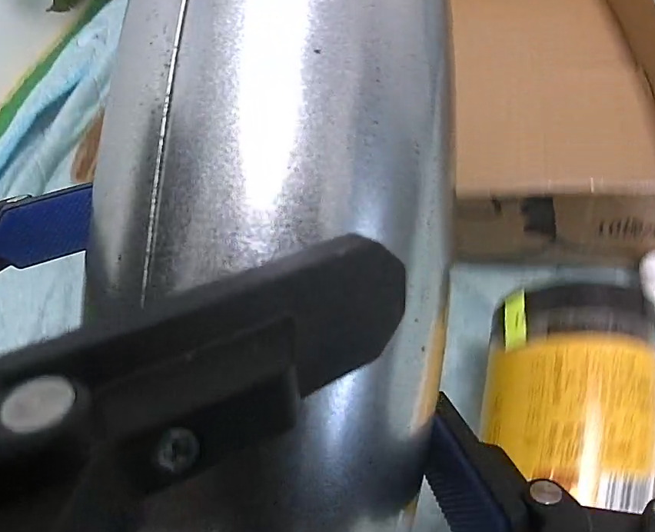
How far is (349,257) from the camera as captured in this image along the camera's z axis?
0.074 m

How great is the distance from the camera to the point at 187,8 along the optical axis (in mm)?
83

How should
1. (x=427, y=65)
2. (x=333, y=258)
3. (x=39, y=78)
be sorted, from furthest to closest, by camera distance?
1. (x=39, y=78)
2. (x=427, y=65)
3. (x=333, y=258)

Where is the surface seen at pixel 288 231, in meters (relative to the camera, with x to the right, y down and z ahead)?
(-0.006, -0.006, 0.080)

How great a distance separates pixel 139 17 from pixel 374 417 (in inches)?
3.80

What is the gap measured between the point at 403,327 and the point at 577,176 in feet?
0.761

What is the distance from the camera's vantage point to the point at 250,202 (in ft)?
0.260

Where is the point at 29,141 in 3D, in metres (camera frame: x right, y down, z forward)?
(-0.355, -0.153, 0.477)

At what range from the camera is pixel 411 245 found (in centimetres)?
8.9

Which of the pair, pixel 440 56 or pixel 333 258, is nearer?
pixel 333 258

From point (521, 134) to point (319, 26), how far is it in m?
0.247

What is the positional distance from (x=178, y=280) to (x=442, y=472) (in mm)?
69

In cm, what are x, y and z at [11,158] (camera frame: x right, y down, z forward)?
(-37.9, -13.2, 47.1)

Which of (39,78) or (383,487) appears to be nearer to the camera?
(383,487)

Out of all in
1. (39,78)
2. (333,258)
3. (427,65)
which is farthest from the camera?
(39,78)

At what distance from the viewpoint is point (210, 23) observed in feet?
0.268

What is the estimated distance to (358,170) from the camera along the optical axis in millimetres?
83

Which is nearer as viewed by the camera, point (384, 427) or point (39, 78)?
point (384, 427)

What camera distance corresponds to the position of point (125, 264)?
8.3 centimetres

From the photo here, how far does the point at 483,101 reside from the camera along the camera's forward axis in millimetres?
310

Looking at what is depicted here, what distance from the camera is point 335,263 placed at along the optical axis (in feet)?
0.236

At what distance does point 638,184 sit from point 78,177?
14.04 inches

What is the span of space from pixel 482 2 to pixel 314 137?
0.388 meters
